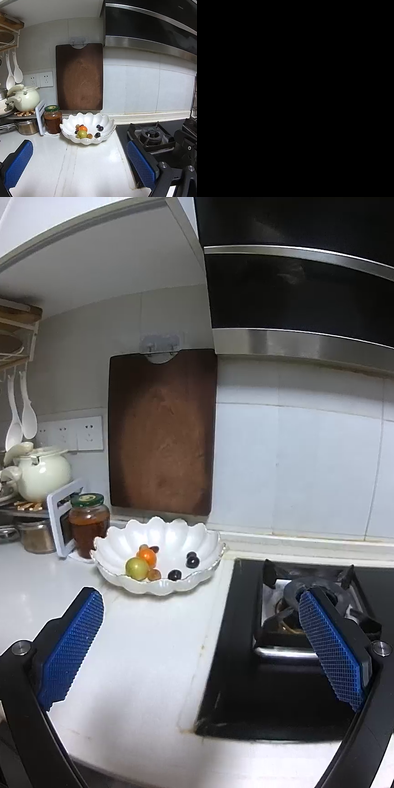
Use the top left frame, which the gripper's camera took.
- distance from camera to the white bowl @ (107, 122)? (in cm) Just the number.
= 65.0
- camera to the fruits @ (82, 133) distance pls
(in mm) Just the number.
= 520
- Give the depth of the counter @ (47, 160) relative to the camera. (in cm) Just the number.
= 38.5
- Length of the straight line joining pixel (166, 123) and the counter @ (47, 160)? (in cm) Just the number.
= 76.9
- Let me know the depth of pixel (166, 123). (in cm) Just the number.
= 70.2
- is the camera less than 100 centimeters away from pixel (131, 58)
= Yes
